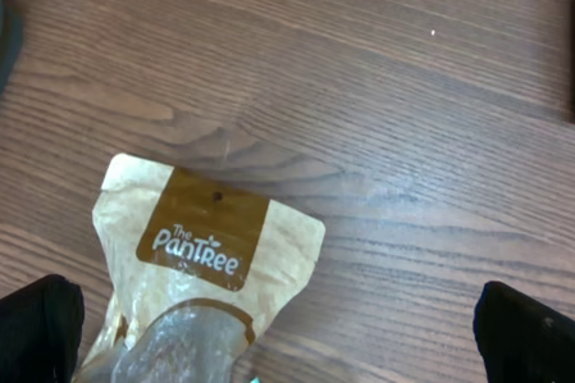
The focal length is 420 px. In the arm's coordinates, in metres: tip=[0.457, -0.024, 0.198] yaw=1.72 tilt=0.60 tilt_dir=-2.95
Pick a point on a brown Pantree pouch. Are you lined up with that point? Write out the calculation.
Brown Pantree pouch: pixel (211, 247)
Spot straight below the gripper: (279, 245)
Error right in the picture ≈ -0.041 m
Error up in the picture ≈ -0.001 m
Picture right, in the arm's axes = (cos(yaw), sin(yaw)) = (cos(1.72), sin(1.72)) = (-0.149, 0.989)
Picture up, in the arm's axes = (-sin(yaw), cos(yaw)) = (-0.989, -0.149)
Move = error right * picture right + error up * picture up = -0.041 * (-0.149, 0.989) + (-0.001) * (-0.989, -0.149) = (0.007, -0.040) m
New position = tip + move = (0.457, -0.024) + (0.007, -0.040) = (0.464, -0.064) m
Distance to move = sqrt(0.007^2 + (-0.040)^2) = 0.041 m
Lined up (within 0.02 m)? 0.041 >= 0.02, so no
